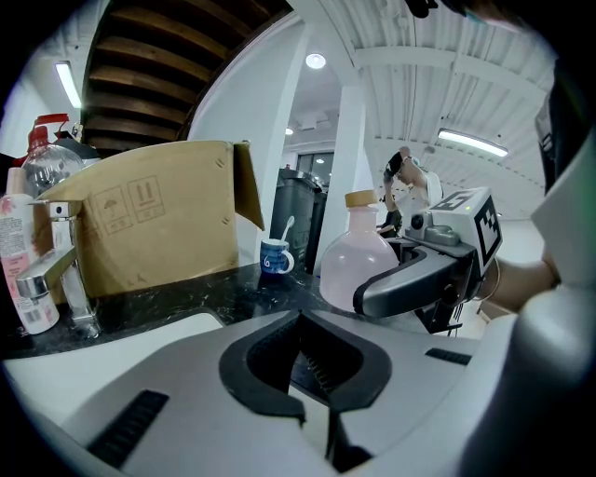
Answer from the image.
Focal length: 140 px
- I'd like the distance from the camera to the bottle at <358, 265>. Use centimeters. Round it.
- 11 cm or so.
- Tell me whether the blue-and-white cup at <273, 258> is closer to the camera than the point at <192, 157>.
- no
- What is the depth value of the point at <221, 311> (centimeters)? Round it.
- Somewhere near 21 cm.
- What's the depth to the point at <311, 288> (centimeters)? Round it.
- That's 34 cm.
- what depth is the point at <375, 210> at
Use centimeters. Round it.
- About 12 cm from the camera.
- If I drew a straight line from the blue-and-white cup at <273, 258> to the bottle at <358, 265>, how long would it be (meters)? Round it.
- Around 0.26 m.
